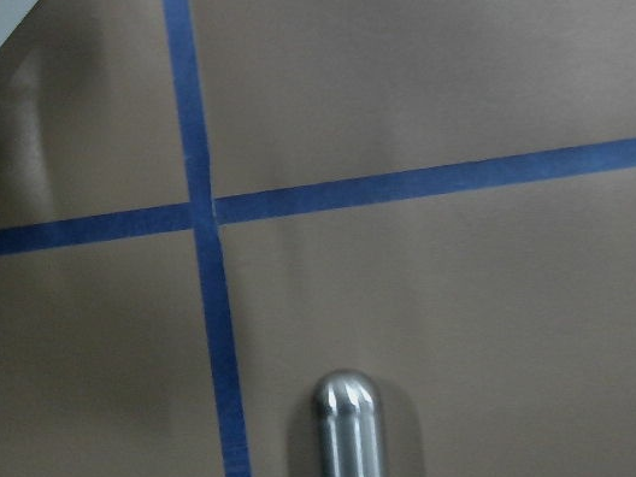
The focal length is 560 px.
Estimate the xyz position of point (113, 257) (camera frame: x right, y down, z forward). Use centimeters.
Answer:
(-7.5, 0.7, 21.0)

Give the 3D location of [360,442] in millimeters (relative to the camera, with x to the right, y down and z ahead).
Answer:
(14, 67, 183)

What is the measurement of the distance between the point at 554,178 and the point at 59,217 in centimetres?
17.9

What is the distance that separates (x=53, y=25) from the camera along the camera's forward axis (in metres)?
0.215

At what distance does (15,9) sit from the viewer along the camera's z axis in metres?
0.211

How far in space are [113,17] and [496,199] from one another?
15.5 centimetres

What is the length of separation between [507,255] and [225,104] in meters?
0.114

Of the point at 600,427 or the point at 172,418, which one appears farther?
the point at 172,418

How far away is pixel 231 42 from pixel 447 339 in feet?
0.430

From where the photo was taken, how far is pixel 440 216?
0.194 metres

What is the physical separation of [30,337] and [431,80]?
17.5 centimetres

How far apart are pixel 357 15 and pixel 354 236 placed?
79 mm

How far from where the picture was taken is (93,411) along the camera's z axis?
21.0 cm

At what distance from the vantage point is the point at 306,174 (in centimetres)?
20.1

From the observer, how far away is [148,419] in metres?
0.207

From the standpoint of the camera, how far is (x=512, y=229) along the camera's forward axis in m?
0.191

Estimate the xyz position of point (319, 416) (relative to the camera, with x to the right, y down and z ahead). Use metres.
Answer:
(0.001, 0.061, 0.193)

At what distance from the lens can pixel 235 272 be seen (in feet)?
0.668

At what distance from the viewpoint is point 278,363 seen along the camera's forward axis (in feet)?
0.658

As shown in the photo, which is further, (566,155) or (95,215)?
(95,215)
